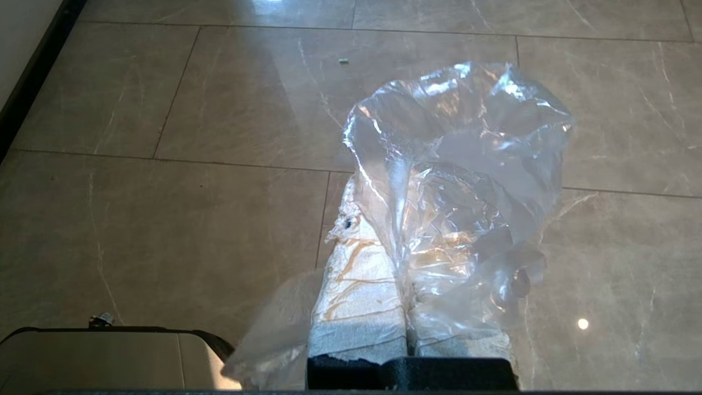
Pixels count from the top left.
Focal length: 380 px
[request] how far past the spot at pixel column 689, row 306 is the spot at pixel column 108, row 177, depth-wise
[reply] 190mm
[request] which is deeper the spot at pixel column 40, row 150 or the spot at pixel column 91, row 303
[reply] the spot at pixel column 40, row 150
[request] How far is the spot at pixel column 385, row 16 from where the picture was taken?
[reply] 991mm
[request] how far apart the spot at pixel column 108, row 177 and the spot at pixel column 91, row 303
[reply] 280mm
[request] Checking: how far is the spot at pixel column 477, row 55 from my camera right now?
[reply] 919mm
